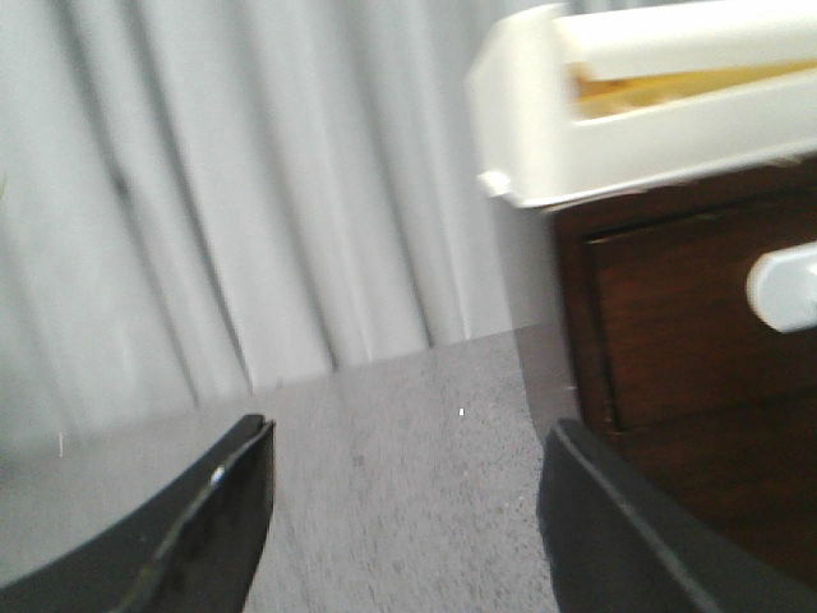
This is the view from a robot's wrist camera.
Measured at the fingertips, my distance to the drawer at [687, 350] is 166 mm.
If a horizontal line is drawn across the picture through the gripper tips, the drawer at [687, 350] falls above it.
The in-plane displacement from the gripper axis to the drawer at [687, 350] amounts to 109 mm to the right and 39 mm down.
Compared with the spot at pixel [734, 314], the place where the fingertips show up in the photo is lower.
